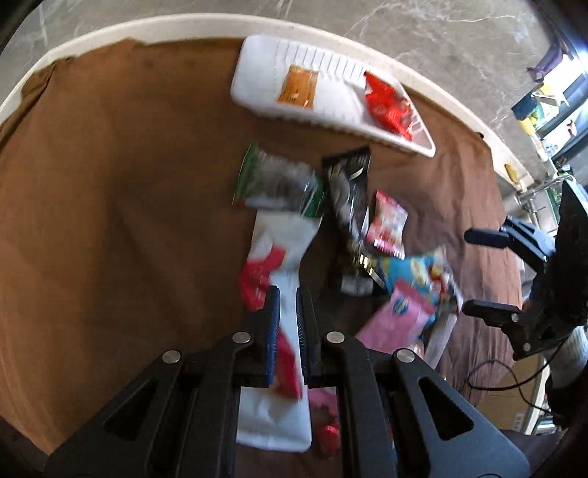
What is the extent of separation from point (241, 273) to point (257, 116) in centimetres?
19.3

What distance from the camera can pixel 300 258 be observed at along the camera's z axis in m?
0.20

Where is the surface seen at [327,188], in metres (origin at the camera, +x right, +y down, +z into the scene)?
(0.038, -0.047, 0.214)

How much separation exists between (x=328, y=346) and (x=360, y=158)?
199 mm

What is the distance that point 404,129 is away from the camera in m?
0.30

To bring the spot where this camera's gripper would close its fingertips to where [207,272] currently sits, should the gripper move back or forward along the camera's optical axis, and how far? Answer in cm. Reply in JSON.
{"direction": "forward", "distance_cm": 4.6}

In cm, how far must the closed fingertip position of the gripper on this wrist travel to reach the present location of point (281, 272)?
5.5

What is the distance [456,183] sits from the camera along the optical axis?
0.34 metres

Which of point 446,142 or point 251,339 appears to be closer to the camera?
point 251,339

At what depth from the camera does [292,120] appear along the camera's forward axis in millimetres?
261

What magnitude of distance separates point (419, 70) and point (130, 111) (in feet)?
1.88

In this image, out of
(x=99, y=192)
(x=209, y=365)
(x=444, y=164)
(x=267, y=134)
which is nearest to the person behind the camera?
(x=209, y=365)

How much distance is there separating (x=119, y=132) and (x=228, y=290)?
0.792 feet

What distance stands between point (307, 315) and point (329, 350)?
0.070 ft

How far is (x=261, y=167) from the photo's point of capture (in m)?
0.20

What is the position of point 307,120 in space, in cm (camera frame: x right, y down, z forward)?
(2.4, -14.6, 25.6)

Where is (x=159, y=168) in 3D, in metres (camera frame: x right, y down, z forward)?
(-0.133, -0.071, 0.199)

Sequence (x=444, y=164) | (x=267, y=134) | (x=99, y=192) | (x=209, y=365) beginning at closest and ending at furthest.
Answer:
(x=209, y=365) < (x=99, y=192) < (x=267, y=134) < (x=444, y=164)

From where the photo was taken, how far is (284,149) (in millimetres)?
242

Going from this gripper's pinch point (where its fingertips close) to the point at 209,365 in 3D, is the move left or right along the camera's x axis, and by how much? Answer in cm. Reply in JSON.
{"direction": "left", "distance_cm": 2.4}

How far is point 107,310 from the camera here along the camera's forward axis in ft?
0.47

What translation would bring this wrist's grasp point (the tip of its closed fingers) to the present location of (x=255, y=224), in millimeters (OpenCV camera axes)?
(-29, -46, 68)

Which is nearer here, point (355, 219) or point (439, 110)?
point (355, 219)

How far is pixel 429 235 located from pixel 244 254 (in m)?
0.25

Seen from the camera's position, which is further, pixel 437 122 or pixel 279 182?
pixel 437 122

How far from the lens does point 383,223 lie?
229mm

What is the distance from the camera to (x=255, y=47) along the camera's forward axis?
28.3cm
